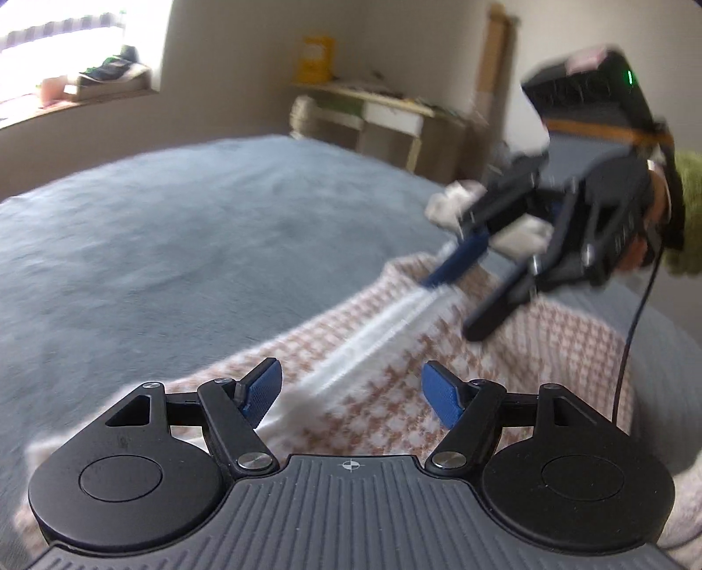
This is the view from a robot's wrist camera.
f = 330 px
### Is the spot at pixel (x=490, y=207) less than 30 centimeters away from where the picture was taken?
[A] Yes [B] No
[A] Yes

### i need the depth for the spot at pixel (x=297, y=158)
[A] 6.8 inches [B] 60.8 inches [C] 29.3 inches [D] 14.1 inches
[C] 29.3 inches

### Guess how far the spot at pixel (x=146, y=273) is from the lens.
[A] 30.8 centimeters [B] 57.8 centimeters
[A] 30.8 centimeters

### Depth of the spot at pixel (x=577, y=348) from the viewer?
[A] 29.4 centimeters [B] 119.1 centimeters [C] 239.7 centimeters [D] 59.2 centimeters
[A] 29.4 centimeters

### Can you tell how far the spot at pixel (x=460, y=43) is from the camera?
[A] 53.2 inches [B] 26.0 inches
[A] 53.2 inches

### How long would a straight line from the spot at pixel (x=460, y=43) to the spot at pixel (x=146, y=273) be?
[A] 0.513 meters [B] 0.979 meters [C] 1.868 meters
[C] 1.868 meters

